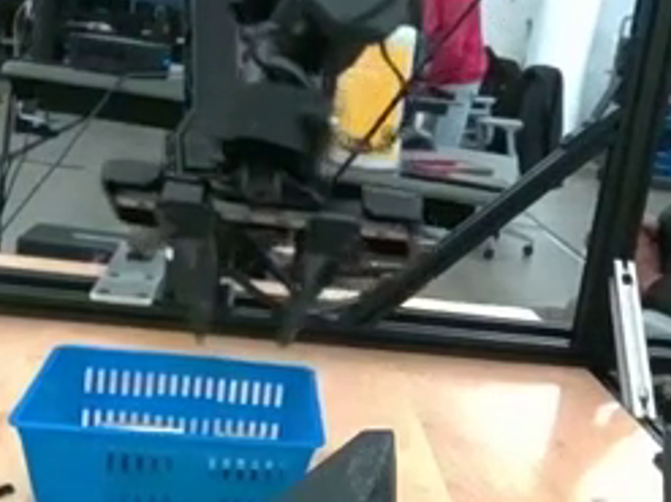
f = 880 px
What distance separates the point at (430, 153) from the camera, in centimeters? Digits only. 158.3
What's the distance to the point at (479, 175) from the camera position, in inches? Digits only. 57.9
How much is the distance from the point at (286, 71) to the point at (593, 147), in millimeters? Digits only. 346
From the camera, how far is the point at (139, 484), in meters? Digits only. 0.454
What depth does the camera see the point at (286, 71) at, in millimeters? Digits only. 507
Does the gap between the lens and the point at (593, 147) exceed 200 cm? Nope.
